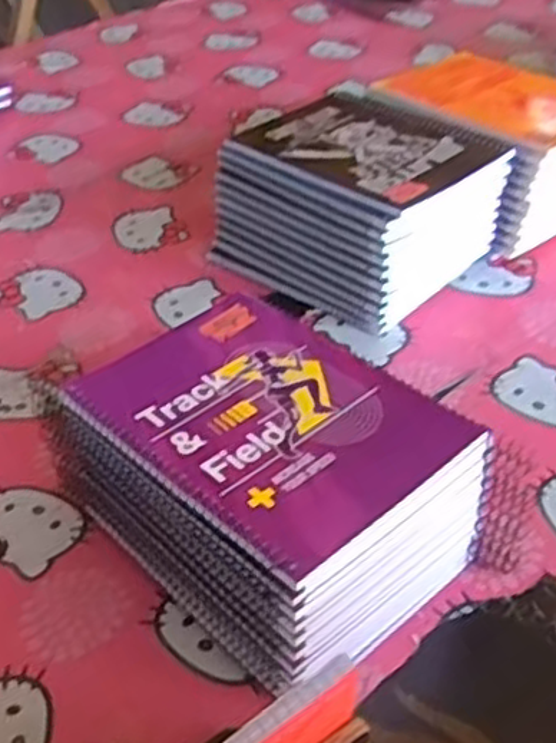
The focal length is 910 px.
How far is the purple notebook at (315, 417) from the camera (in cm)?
50.8
